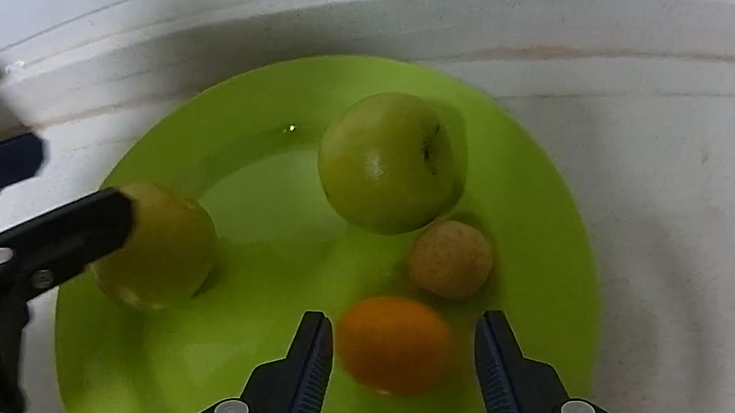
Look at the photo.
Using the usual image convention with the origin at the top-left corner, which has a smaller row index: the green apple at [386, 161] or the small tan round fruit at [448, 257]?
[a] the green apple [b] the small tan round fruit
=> a
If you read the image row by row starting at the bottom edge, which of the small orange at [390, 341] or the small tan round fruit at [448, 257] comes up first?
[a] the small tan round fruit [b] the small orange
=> b
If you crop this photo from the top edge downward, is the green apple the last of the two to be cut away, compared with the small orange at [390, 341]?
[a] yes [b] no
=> b
